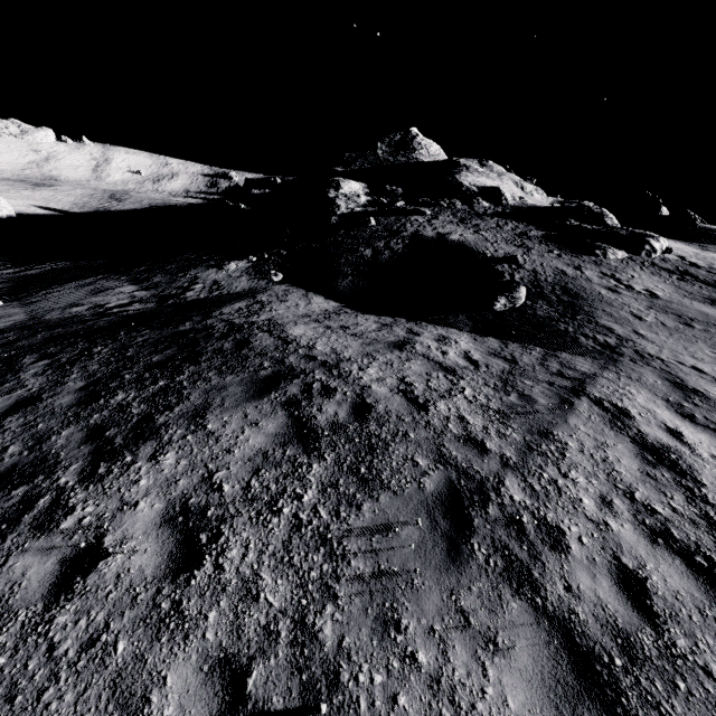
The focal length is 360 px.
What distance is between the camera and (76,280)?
56.4ft

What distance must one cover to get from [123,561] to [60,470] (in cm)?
186

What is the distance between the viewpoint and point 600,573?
13.1ft

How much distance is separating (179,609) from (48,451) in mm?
3312

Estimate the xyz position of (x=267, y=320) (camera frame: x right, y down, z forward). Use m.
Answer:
(-2.83, -1.18, 11.23)

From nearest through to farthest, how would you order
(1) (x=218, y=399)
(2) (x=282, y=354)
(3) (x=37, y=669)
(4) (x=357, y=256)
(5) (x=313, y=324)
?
1. (3) (x=37, y=669)
2. (1) (x=218, y=399)
3. (2) (x=282, y=354)
4. (5) (x=313, y=324)
5. (4) (x=357, y=256)

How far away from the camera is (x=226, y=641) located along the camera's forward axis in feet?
10.5

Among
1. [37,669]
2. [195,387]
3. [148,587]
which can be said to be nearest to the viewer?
[37,669]

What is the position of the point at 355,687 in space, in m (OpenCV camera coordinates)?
(-0.02, 2.74, 2.97)

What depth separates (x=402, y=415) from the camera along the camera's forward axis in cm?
623

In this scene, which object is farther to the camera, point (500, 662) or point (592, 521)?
point (592, 521)

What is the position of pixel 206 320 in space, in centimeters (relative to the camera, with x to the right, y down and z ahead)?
(-456, -113, 1076)

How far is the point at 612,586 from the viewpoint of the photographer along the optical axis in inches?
152

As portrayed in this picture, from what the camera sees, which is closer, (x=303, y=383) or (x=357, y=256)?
(x=303, y=383)

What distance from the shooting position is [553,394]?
748 cm

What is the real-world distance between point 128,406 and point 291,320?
604cm

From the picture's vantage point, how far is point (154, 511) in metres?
4.24

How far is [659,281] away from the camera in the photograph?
17609 mm

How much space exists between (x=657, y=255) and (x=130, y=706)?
29537 millimetres

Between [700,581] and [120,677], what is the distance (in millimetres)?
5891

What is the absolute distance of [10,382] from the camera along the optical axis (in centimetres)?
693

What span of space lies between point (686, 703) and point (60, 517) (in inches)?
252
